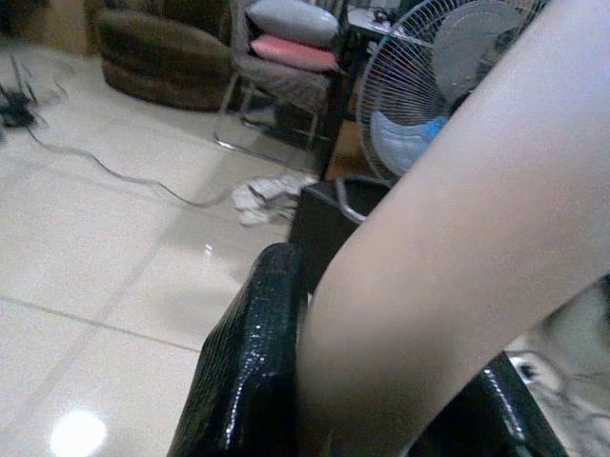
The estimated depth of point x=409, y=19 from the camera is 70 cm.
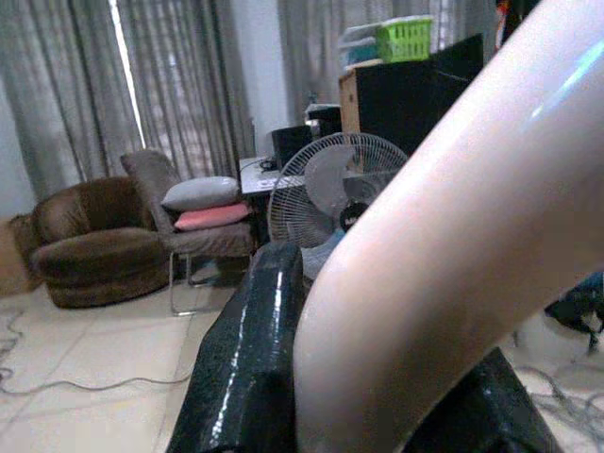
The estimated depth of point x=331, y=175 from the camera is 96 cm.
